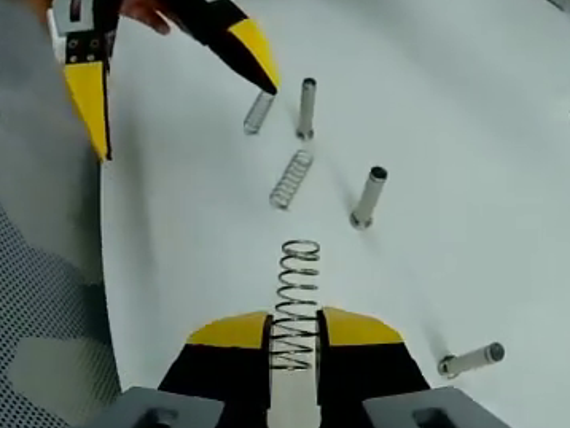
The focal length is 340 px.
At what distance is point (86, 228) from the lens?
0.25 meters

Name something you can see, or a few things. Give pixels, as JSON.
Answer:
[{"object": "spring", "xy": [300, 288]}]

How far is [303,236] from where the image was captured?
24.6 centimetres

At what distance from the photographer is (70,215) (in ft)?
0.78

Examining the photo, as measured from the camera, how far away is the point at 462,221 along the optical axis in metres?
0.25

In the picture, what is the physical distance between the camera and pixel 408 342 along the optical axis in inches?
8.03

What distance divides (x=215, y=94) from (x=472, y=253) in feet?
0.93

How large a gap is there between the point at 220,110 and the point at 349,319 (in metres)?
0.26

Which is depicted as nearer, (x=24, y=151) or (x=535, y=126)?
(x=24, y=151)

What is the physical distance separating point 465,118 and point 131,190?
34.3cm

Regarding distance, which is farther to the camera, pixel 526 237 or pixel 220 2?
pixel 526 237

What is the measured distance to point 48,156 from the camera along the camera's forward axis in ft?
0.75

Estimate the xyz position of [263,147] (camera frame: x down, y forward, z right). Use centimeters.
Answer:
(-5.8, 29.0, -1.9)

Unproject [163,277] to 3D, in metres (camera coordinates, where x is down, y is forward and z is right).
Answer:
(0.047, 0.224, -0.084)

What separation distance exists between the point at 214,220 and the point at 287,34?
287 mm

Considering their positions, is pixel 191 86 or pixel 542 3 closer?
pixel 191 86

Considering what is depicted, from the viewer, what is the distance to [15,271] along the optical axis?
17.4cm

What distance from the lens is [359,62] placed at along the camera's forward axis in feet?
1.20
